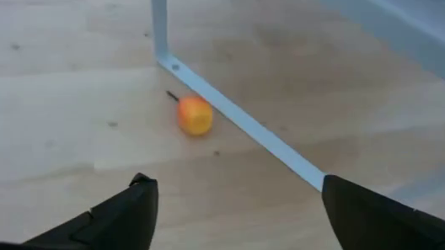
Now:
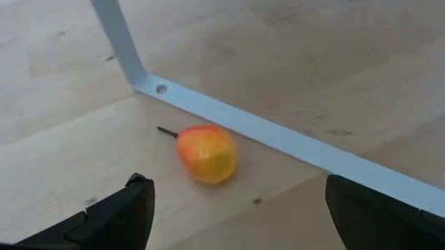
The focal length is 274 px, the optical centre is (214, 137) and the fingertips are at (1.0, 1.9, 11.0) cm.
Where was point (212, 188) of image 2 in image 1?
[191, 138]
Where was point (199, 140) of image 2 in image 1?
[191, 105]
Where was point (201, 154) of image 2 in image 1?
[190, 113]
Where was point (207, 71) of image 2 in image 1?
[210, 64]
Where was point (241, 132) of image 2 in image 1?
[220, 111]
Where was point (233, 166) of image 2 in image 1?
[208, 128]
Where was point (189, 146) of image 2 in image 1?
[184, 106]
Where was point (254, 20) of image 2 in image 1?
[256, 39]
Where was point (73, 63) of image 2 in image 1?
[119, 31]
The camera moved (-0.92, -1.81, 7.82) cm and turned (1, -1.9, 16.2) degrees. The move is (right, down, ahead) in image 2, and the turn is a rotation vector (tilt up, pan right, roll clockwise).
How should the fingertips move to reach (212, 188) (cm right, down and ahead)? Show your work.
In image 1: (191, 138)
Lens distortion: small
Corrected for the turn = (191, 138) rotated by (-1, 1.9, -16.2) degrees = (202, 148)
Shift in y = 148 - 188 = -40 px
Pixels from centre = 148 - 137 = 11 px
Depth = (focal length · move down - pixels from centre · move ahead) / shift = (274 · (-1.81) - 11 · 7.82) / (-40) = (-495.94 - 86.02) / (-40) = -581.96 / (-40) = 14.5 cm
Right of the camera = (x - centre x) · depth / focal length = (212 - 214) · 14.5 / 274 = -0.1 cm
Down from the camera = (y - centre y) · depth / focal length = (188 - 137) · 14.5 / 274 = 2.7 cm
From the fingertips = (right, down, depth) - fingertips = (-0.1, 2.7, 14.5) - (1.0, 1.9, 11.0) = (-1.1, 0.8, 3.5) cm
If I closed now, would that point be between the fingertips? no
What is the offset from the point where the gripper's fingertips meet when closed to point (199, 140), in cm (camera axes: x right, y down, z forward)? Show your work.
In image 1: (191, 105)
Lens distortion: small
Corrected for the turn = (191, 105) rotated by (-1, 1.9, -16.2) degrees = (193, 116)
Shift in y = 116 - 140 = -24 px
Pixels from centre = 116 - 137 = -21 px
Depth = (focal length · move down - pixels from centre · move ahead) / shift = (274 · (-1.81) - (-21) · 7.82) / (-24) = (-495.94 - (-164.22)) / (-24) = -331.72 / (-24) = 13.8 cm
Right of the camera = (x - centre x) · depth / focal length = (199 - 214) · 13.8 / 274 = -0.8 cm
Down from the camera = (y - centre y) · depth / focal length = (140 - 137) · 13.8 / 274 = 0.2 cm
From the fingertips = (right, down, depth) - fingertips = (-0.8, 0.2, 13.8) - (1.0, 1.9, 11.0) = (-1.8, -1.7, 2.8) cm
If I closed now, would that point be between the fingertips? no
